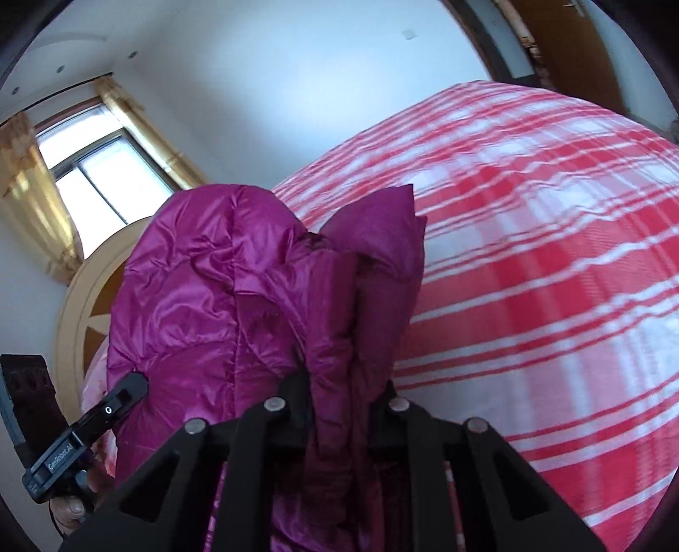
Prompt: I'd like to know how much farther the spot at pixel (411, 118) is than the spot at pixel (406, 299) from where the camera is.
[A] 0.305 metres
[B] 0.615 metres
Response: B

Prompt: I'd like to know how much farther the spot at pixel (276, 287) is than the spot at pixel (284, 404) from where the camera is.
[A] 0.035 metres
[B] 0.061 metres
Response: B

Prompt: I'd like to know how much farther the spot at pixel (450, 254) is than the spot at pixel (333, 441) from where the camera is.
[A] 0.299 metres
[B] 0.144 metres
Response: B

Prompt: What's the camera's distance to the spot at pixel (482, 212)?
[A] 0.156 metres
[B] 0.229 metres
Response: B

Prompt: What's the straight distance from the spot at pixel (406, 299) over to the spot at pixel (482, 212)?
[A] 0.378 metres
[B] 0.190 metres
Response: B

